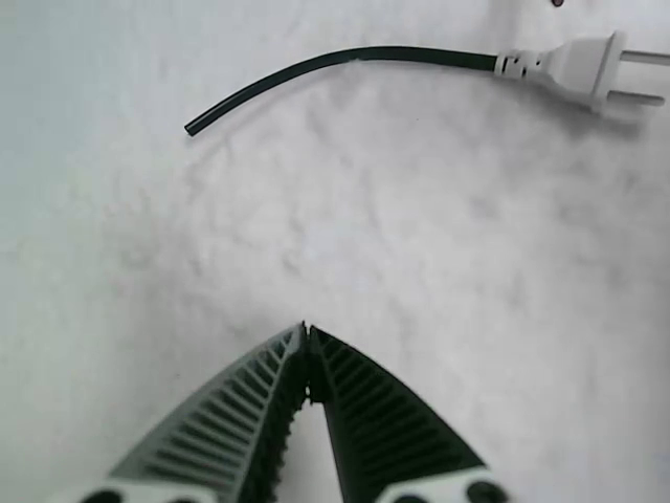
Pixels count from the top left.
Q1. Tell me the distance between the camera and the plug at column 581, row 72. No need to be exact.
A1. 14 centimeters

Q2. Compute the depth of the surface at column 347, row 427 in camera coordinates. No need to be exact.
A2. 10 centimeters

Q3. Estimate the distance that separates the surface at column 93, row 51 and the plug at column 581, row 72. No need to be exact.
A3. 18 centimeters

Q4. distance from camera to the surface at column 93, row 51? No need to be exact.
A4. 19 centimeters

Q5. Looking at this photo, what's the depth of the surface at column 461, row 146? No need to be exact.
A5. 15 centimeters

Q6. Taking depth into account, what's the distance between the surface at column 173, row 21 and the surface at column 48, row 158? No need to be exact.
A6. 7 centimeters

